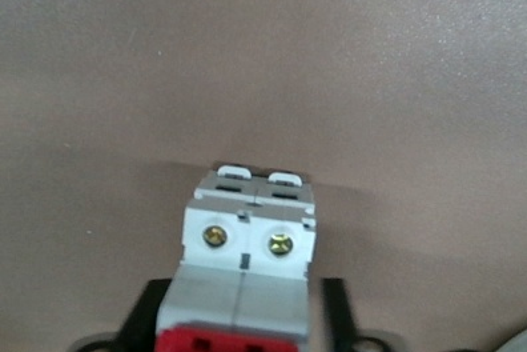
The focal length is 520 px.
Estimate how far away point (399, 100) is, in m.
0.169
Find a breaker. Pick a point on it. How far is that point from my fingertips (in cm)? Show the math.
Where the fingertips would meet: at (246, 304), depth ≈ 16.4 cm
Breaker: at (233, 315), depth ≈ 12.0 cm
Forward = object depth - fingertip depth = 12.0 - 16.4 = -4.4 cm
Right of the fingertips ≈ 0.0 cm
Down from the fingertips ≈ -1.3 cm
Total distance = √(forward² + right² + down²) = √((-4.4)² + 0.0² + (-1.3)²) = 4.6 cm
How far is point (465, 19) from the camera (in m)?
0.163
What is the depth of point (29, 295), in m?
0.189
